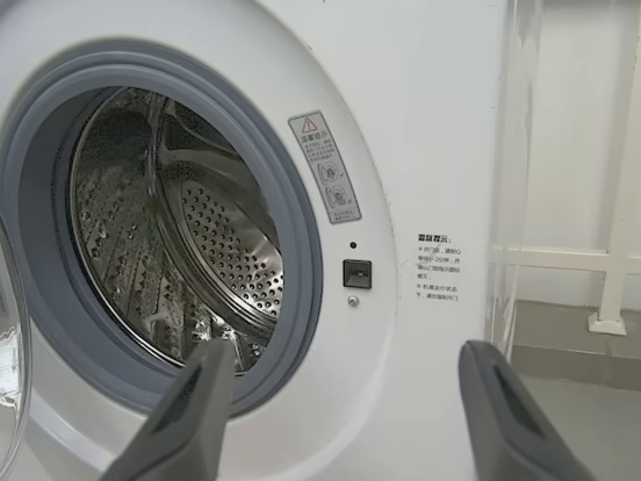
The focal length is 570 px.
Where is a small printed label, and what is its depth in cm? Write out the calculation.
Location: (439, 255)
Edges: (438, 300), (440, 234)
Span in pixels = sqrt((440 - 438)^2 + (300 - 234)^2) = 66 px
True span: about 4.7 cm
Distance from the camera = focal length * true span / span in pixels = 570 * 4.7 / 66 = 40.6 cm
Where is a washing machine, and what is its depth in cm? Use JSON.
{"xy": [192, 40], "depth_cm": 41.7}
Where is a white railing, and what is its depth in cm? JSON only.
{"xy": [620, 263], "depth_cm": 123.3}
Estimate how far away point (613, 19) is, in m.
1.180
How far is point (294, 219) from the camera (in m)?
0.438
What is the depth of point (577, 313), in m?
1.366
